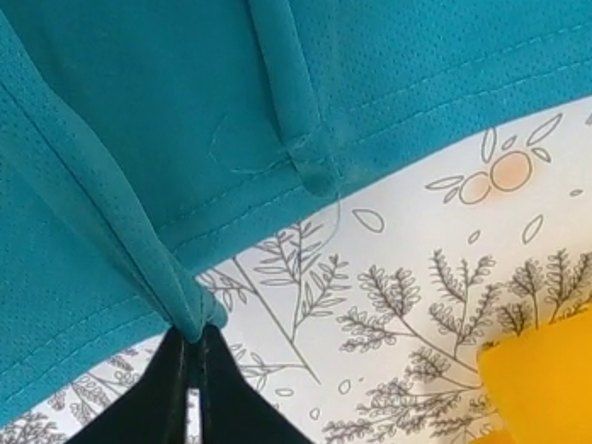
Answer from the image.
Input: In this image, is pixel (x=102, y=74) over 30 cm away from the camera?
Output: no
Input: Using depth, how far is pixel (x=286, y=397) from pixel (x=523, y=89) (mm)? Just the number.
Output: 120
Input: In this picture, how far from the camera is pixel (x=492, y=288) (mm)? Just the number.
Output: 213
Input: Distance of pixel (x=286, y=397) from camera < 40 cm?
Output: yes
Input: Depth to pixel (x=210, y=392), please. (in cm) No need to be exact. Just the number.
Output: 10
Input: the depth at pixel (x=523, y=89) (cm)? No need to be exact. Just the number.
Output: 16
